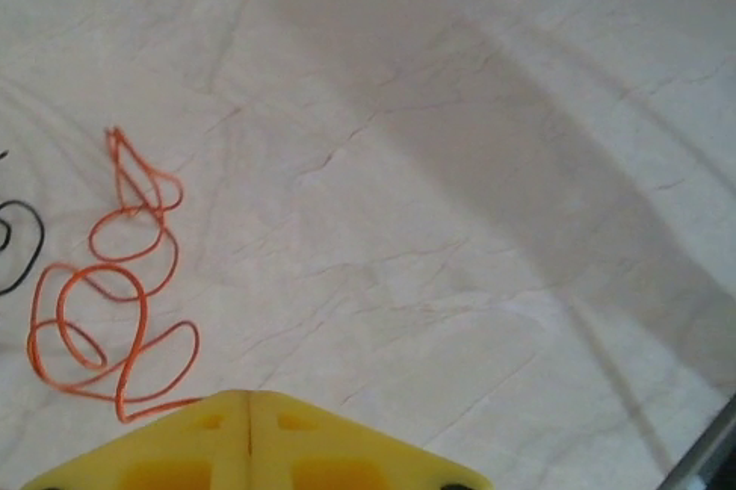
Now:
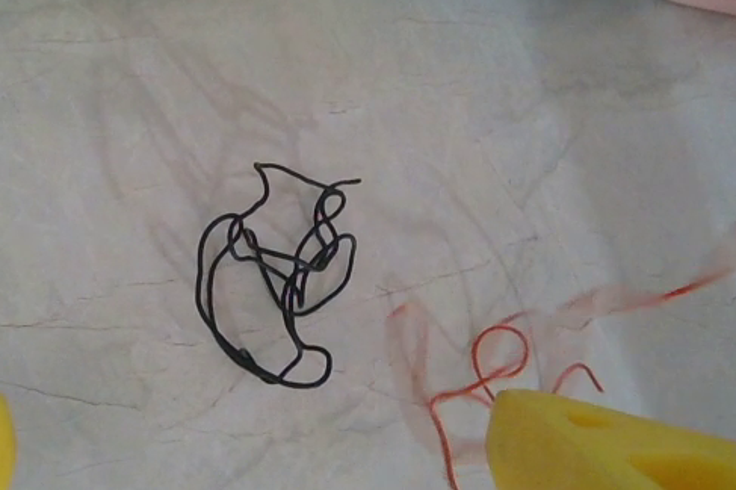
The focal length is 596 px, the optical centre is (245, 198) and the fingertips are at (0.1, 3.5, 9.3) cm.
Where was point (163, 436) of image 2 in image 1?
out of view
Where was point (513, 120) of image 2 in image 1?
[165, 21]
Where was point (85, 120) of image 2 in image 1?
out of view
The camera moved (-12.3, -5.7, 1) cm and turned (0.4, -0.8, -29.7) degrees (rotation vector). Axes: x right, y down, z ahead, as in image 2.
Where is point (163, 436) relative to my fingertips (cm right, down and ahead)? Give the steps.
Same point in image 1: out of view, so can't triangulate
Estimated depth ≈ 20.5 cm
Right of the camera = (x − centre x) × depth / focal length = (163 − 245) × 20.5 / 596 = -2.8 cm
Down from the camera = (y − centre y) × depth / focal length = (436 − 198) × 20.5 / 596 = 8.2 cm
From the fingertips = (right, down, depth) − fingertips = (-2.8, 8.2, 20.5) − (0.1, 3.5, 9.3) = (-2.9, 4.7, 11.2) cm
Would closing now pinch that exact spot? no
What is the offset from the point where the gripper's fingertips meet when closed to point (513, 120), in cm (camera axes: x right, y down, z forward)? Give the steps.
Same point in image 1: (165, 21)
Lens distortion: small
With the camera's turn undone = (165, 21) rotated by (-0.4, 0.8, 29.7) degrees = (270, 11)
Shift in x = 270 − 513 = -243 px
Pixels from centre = 270 − 245 = 25 px
Depth = (focal length × move right − pixels from centre × move ahead) / shift = (596 × (-12.3) − 25 × 1) / (-243) = (-7330.8 − 25) / (-243) = -7355.8 / (-243) = 30.3 cm
Right of the camera = (x − centre x) × depth / focal length = (513 − 245) × 30.3 / 596 = 13.6 cm
Down from the camera = (y − centre y) × depth / focal length = (120 − 198) × 30.3 / 596 = -4.0 cm
From the fingertips = (right, down, depth) − fingertips = (13.6, -4.0, 30.3) − (0.1, 3.5, 9.3) = (13.5, -7.5, 21.0) cm
Would closing now pinch that exact spot? no
